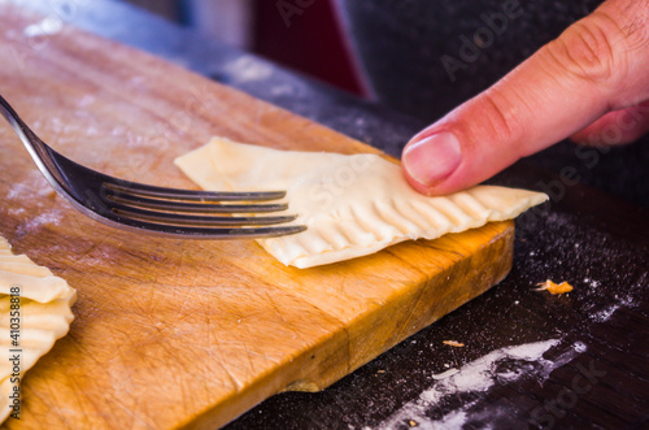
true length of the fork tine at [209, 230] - 4.4 centimeters
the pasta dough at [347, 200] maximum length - 9.4 centimeters
